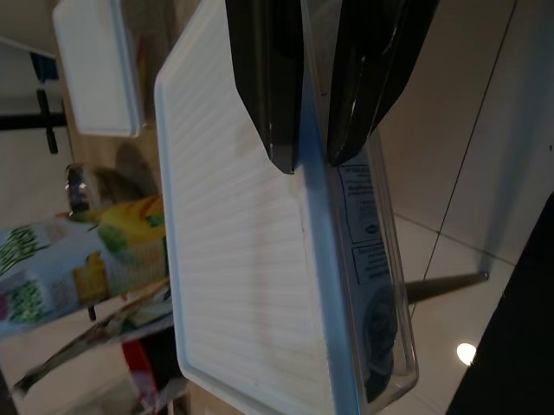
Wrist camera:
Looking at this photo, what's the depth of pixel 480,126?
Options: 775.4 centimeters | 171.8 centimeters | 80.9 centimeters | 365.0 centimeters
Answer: 80.9 centimeters
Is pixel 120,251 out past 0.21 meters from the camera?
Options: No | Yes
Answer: Yes
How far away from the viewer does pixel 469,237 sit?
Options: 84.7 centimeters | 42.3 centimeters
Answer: 84.7 centimeters
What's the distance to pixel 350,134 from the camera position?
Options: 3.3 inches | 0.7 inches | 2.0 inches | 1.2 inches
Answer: 3.3 inches
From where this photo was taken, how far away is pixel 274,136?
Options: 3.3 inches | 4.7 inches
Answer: 3.3 inches
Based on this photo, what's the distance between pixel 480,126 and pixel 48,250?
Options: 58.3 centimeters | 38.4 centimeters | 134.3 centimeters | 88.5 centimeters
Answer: 88.5 centimeters
